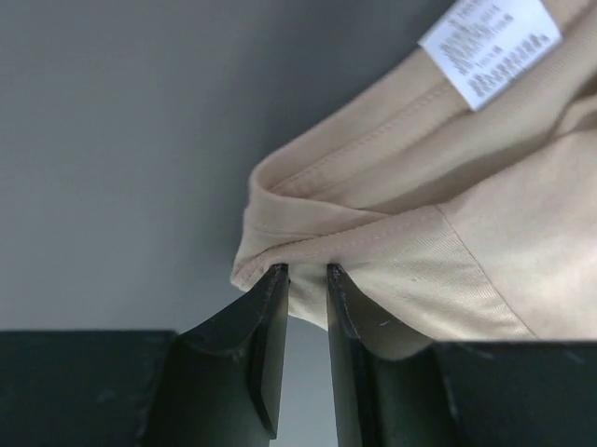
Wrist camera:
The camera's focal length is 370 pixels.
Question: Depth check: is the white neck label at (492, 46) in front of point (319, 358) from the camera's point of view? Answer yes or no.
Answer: Yes.

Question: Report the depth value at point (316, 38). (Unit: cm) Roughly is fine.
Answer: 12cm.

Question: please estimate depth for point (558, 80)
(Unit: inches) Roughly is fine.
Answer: 4in.

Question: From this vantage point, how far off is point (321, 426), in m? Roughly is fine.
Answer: 0.20m.

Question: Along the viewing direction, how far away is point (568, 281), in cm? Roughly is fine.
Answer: 14cm.

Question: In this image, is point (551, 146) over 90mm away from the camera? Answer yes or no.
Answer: Yes.

